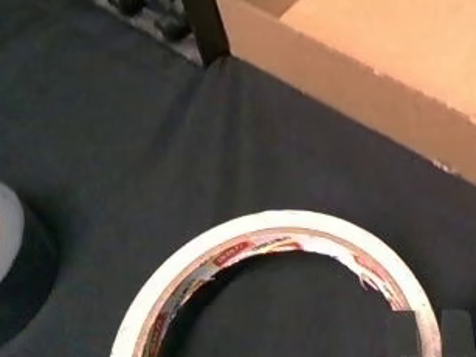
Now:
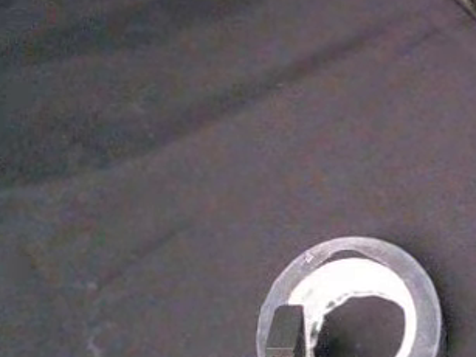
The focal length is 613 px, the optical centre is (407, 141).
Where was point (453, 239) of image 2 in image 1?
[62, 172]
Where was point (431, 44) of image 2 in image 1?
[40, 25]
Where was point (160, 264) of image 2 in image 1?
out of view
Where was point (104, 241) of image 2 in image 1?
out of view
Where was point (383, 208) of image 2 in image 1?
out of view
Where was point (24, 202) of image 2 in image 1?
out of view
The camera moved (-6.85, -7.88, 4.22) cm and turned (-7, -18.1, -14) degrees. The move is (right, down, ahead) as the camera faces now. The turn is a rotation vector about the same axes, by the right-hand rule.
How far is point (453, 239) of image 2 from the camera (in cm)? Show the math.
In image 1: (62, 172)
Lens distortion: small
Without the rotation = (62, 172) rotated by (7, 18.1, 14) degrees = (293, 44)
Parallax in y = 44 - 239 = -195 px
Pixels from centre = 44 - 141 = -97 px
Depth = (focal length * move down - pixels from centre * move ahead) / parallax = (613 * (-7.88) - (-97) * 4.22) / (-195) = (-4830.44 - (-409.34)) / (-195) = -4421.1 / (-195) = 22.7 cm
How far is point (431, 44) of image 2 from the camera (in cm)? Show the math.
In image 1: (40, 25)
Lens distortion: small
Without the rotation = (40, 25) rotated by (7, 18.1, 14) degrees = (301, -93)
Parallax in y = -93 - 44 = -137 px
Pixels from centre = -93 - 141 = -234 px
Depth = (focal length * move down - pixels from centre * move ahead) / parallax = (613 * (-7.88) - (-234) * 4.22) / (-137) = (-4830.44 - (-987.48)) / (-137) = -3842.96 / (-137) = 28.1 cm
